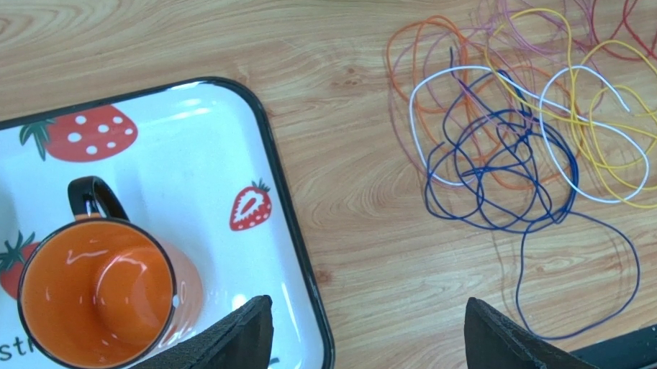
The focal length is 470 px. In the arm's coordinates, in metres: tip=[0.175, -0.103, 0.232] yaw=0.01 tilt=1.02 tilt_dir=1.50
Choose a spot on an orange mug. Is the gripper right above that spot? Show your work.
Orange mug: pixel (98, 292)
Spot straight below the gripper: (333, 314)
Gap right in the image ~ -0.172 m
Gap up in the image ~ 0.013 m
Image right, in the arm's axes = (cos(yaw), sin(yaw)) = (cos(0.01), sin(0.01)) = (1.000, 0.010)
Image up, in the arm's axes = (-sin(yaw), cos(yaw)) = (-0.010, 1.000)
Move = gap right * image right + gap up * image up = -0.172 * (1.000, 0.010) + 0.013 * (-0.010, 1.000) = (-0.172, 0.011) m
Target = tip + move = (0.175, -0.103) + (-0.172, 0.011) = (0.003, -0.092) m
Length of the move = sqrt((-0.172)**2 + 0.011**2) = 0.172 m
Lined up (within 0.02 m)? 0.172 >= 0.02, so no
